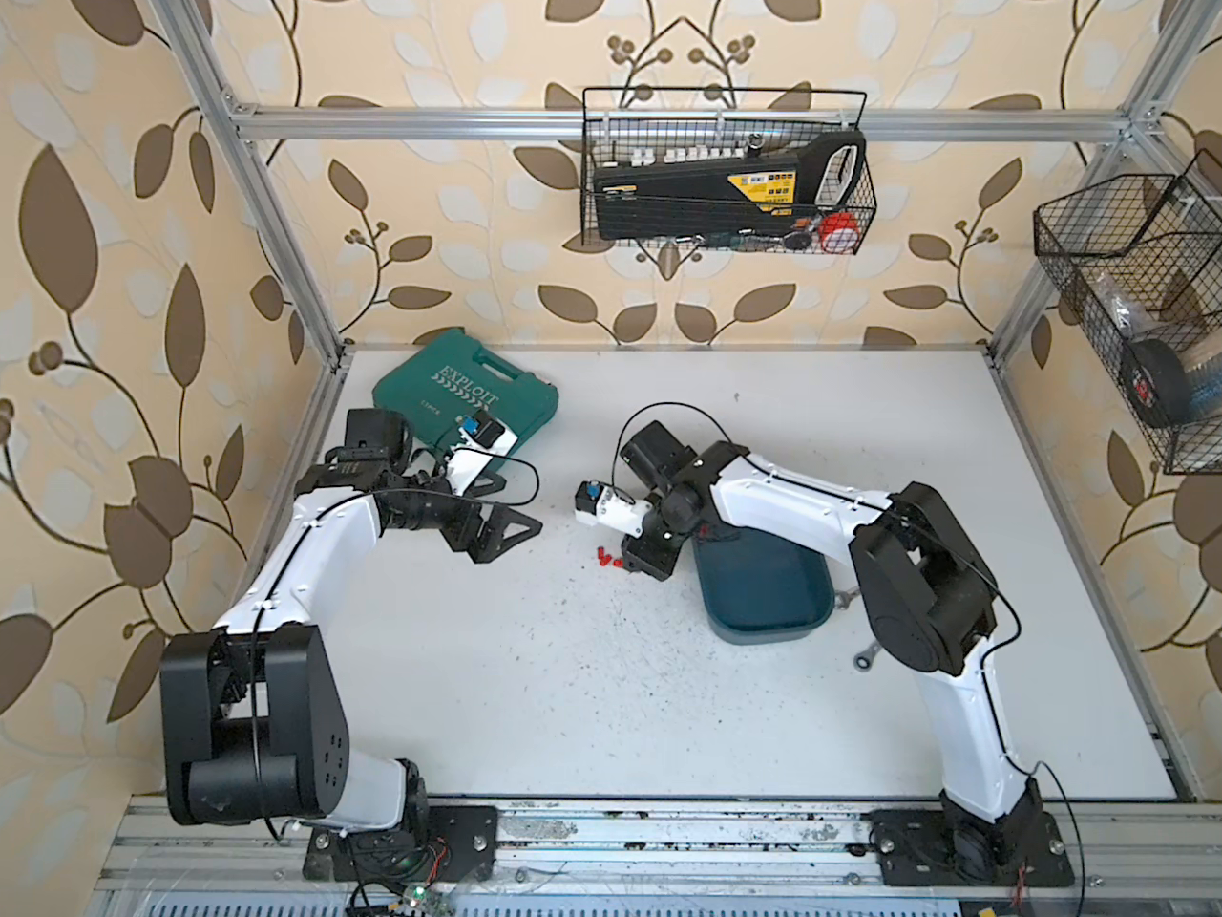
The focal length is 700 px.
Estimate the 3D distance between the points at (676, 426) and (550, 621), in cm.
32.3
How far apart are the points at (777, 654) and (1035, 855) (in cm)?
32.7
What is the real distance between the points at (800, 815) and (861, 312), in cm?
78.2
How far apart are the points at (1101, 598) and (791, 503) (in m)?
0.648
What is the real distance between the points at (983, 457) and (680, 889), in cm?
75.4
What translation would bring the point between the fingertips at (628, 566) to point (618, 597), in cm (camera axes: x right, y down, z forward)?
-1.4, 4.0, -0.6
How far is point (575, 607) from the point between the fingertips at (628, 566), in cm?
8.9
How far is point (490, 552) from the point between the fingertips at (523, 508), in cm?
10.2
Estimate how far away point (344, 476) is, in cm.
63.3
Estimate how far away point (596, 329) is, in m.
1.237
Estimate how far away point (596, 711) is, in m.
0.848
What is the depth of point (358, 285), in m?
1.169
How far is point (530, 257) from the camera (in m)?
1.122
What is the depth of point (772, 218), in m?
0.866
